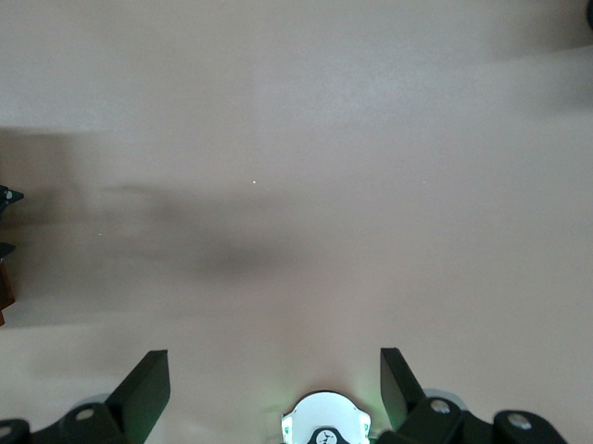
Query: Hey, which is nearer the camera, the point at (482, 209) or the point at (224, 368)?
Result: the point at (482, 209)
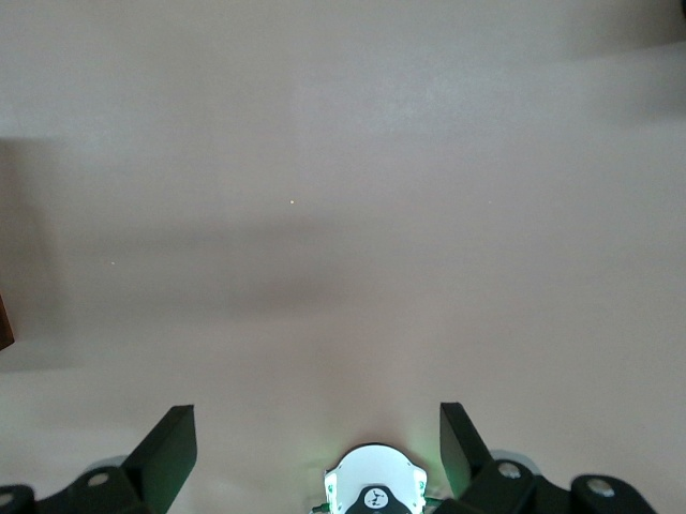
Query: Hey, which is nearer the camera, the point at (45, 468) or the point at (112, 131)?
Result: the point at (112, 131)
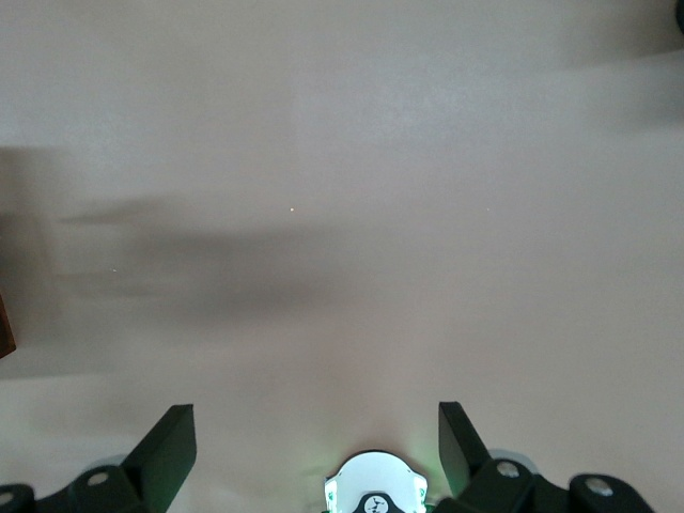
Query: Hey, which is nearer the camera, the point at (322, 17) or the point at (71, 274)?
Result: the point at (322, 17)
